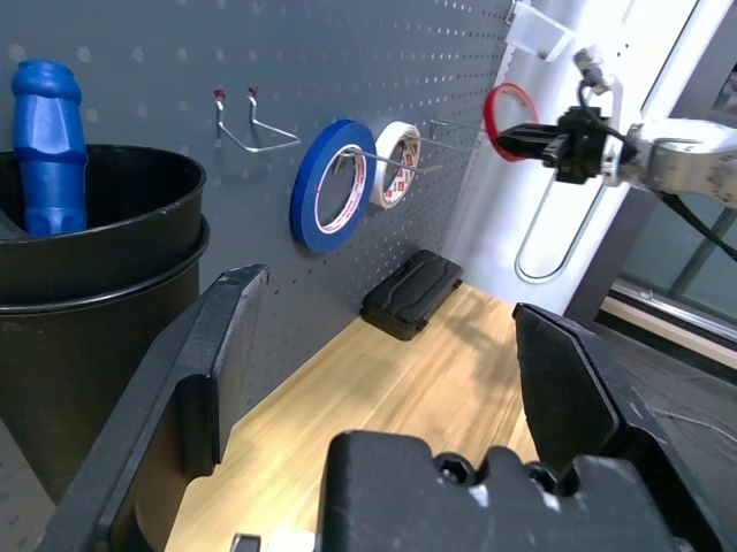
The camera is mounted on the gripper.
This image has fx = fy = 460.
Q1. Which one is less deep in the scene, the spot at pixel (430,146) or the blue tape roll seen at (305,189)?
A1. Going with the blue tape roll seen at (305,189).

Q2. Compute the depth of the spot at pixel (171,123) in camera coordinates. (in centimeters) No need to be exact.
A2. Close to 24 cm.

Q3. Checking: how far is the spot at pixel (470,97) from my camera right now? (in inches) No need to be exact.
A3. The camera is 26 in from the spot at pixel (470,97).

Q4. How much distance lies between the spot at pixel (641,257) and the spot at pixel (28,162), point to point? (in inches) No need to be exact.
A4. roughly 80 in

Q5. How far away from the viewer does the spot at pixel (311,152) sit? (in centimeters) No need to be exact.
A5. Roughly 35 cm from the viewpoint.

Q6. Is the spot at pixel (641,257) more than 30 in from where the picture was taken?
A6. Yes.

